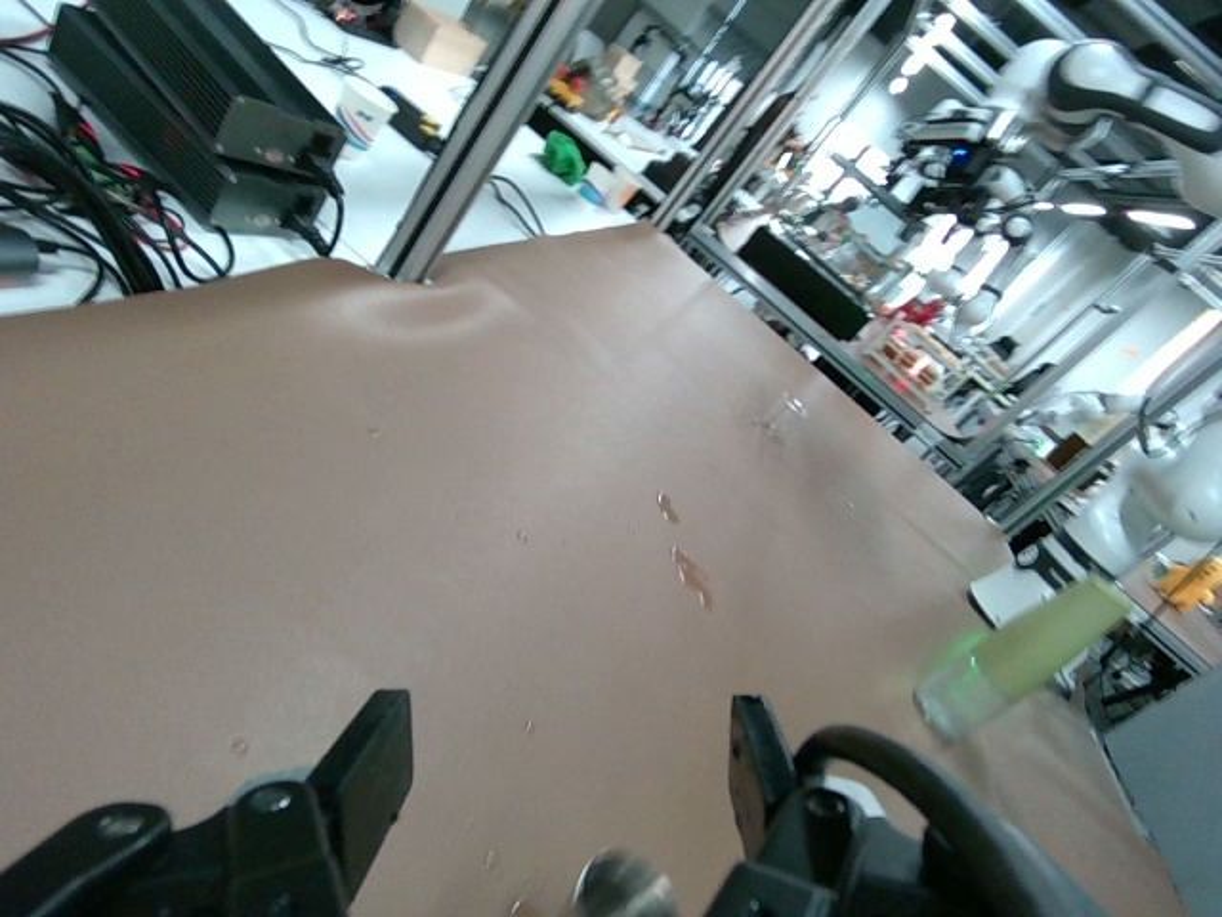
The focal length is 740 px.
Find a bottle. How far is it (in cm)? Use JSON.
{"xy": [1022, 648], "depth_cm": 77.0}
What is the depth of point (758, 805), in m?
0.12
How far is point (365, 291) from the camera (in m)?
0.71
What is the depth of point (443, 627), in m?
0.48
